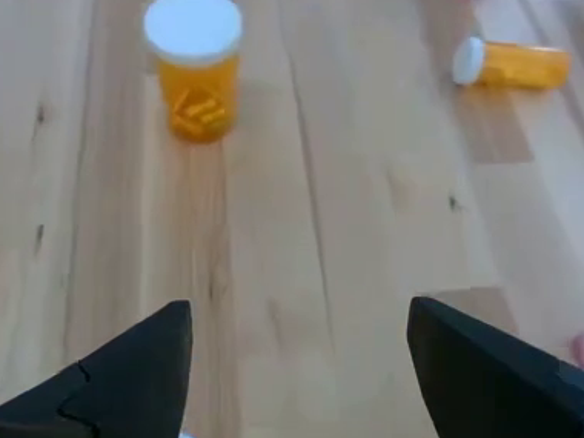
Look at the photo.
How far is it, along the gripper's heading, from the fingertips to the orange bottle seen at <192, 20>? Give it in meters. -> About 0.152 m along the axis.
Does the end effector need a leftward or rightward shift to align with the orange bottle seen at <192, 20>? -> Going by the photo, left.
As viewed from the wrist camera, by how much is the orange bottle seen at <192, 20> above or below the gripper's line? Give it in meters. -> Shift 0.070 m up to line up.
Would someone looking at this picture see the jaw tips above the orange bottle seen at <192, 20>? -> No.
